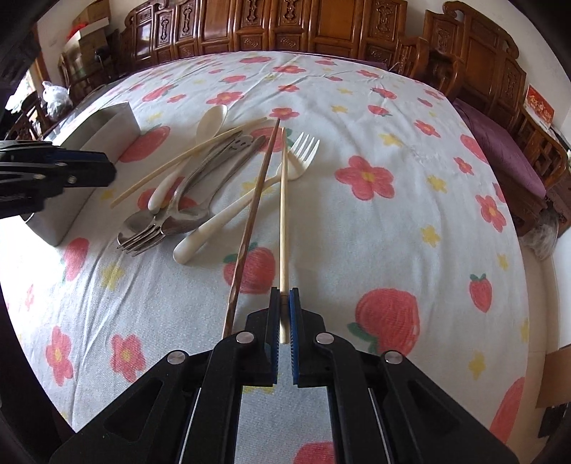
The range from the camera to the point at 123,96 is 36.8 centimeters.
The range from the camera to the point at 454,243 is 14.9 centimeters.
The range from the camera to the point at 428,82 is 44.2 centimeters.
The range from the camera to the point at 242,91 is 28.2 centimeters.
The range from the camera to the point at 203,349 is 11.5 centimeters.
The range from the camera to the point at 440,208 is 16.8 centimeters.
